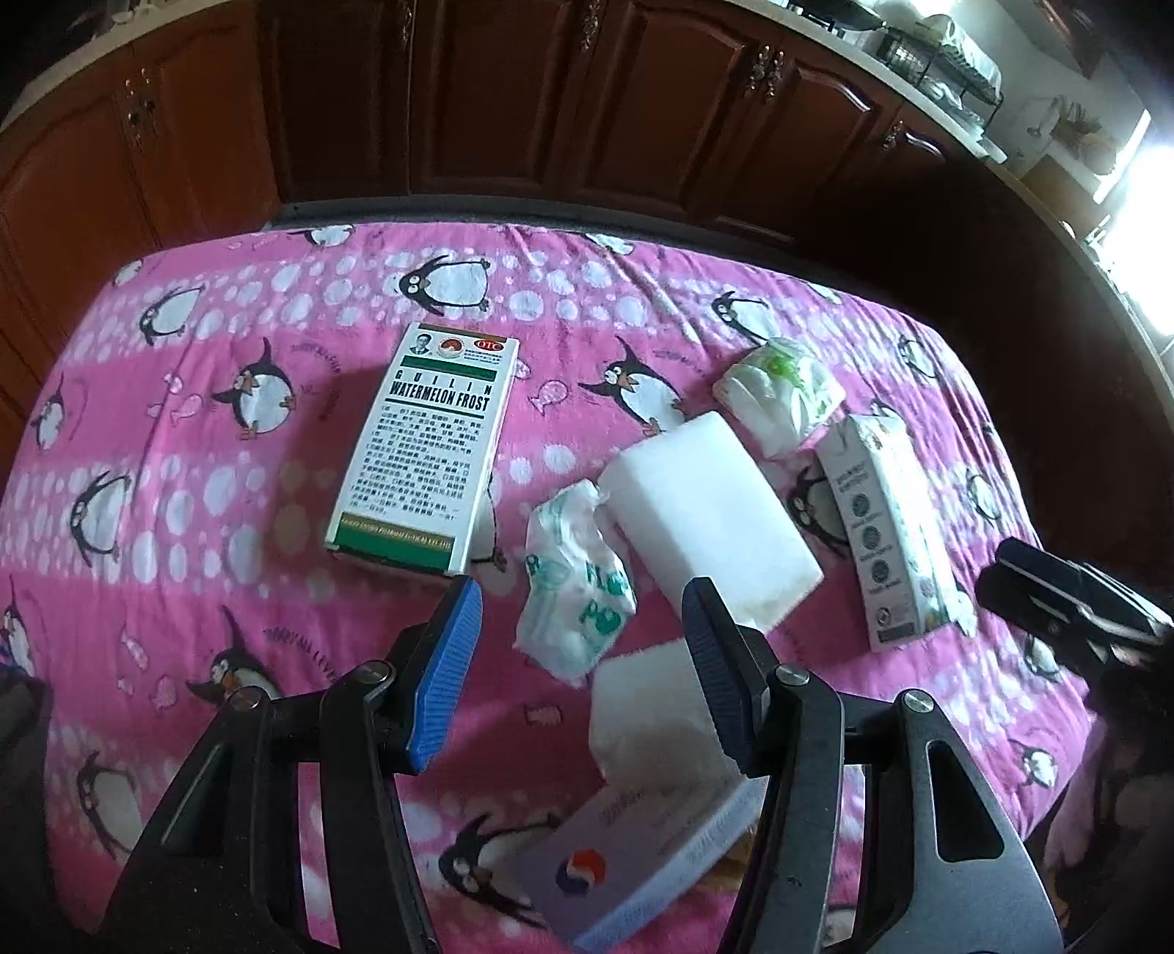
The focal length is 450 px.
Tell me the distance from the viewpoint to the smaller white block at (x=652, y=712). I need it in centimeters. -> 12.6 centimeters
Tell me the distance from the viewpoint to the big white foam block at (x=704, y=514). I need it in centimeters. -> 16.4 centimeters
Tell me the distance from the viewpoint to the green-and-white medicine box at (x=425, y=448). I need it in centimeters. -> 15.6 centimeters
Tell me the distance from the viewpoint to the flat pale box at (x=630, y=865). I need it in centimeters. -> 9.8 centimeters
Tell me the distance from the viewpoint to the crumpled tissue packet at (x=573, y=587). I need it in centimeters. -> 13.2 centimeters
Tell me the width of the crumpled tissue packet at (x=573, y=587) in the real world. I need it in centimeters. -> 3.2 centimeters
